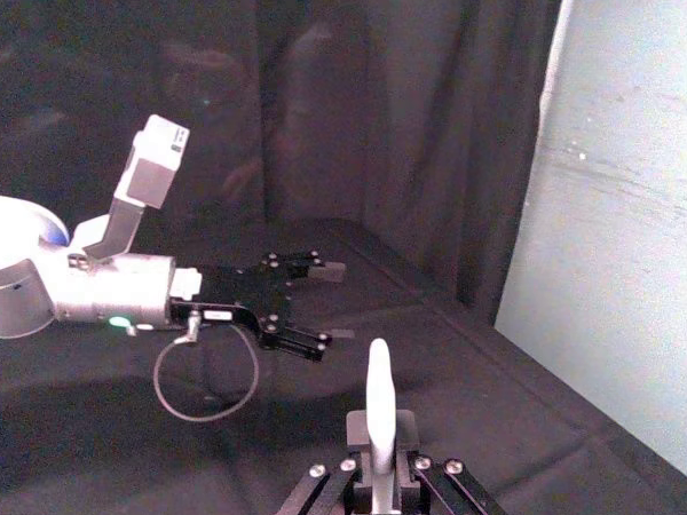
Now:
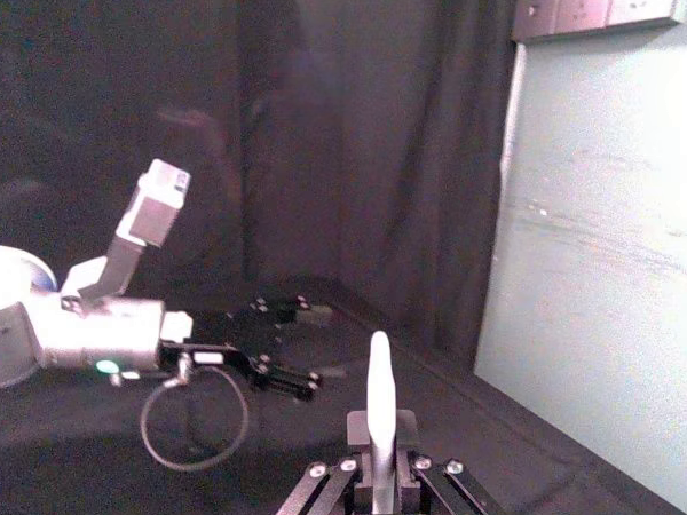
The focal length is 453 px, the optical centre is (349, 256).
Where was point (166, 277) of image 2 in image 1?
[187, 216]
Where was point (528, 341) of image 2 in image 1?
[554, 290]
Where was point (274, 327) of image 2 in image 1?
[285, 284]
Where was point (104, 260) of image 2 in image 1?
[107, 219]
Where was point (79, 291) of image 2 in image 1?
[84, 249]
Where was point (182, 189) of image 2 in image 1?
[180, 148]
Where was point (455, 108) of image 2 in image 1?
[493, 36]
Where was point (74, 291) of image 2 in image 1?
[80, 249]
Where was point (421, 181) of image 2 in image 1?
[452, 118]
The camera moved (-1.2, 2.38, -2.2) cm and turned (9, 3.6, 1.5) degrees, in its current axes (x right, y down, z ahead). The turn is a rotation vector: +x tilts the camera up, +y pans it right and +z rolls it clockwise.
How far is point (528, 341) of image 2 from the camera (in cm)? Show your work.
In image 1: (554, 290)
Lens distortion: small
Without the rotation = (554, 290) rotated by (-9, -3.6, -1.5) degrees = (527, 356)
Disparity in y = 356 − 341 = 15 px
Pixels from centre = 356 − 256 = 100 px
Depth = (focal length × move down − pixels from centre × move ahead) ÷ disparity = (453 × 2.38 − 100 × (-2.2)) ÷ 15 = (1078.14 − (-220)) ÷ 15 = 1298.14 ÷ 15 = 86.5 cm
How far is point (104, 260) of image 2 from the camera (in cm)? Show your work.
In image 1: (107, 219)
Lens distortion: small
Without the rotation = (107, 219) rotated by (-9, -3.6, -1.5) degrees = (69, 297)
Disparity in y = 297 − 260 = 37 px
Pixels from centre = 297 − 256 = 41 px
Depth = (focal length × move down − pixels from centre × move ahead) ÷ disparity = (453 × 2.38 − 41 × (-2.2)) ÷ 37 = (1078.14 − (-90.2)) ÷ 37 = 1168.34 ÷ 37 = 31.6 cm
